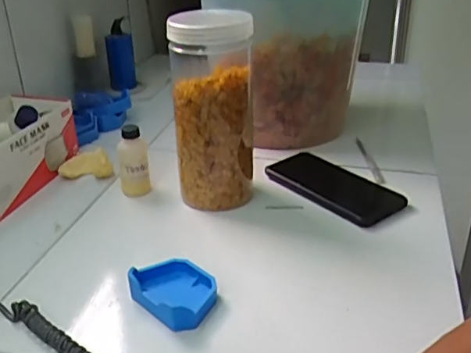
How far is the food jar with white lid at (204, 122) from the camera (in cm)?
58.5
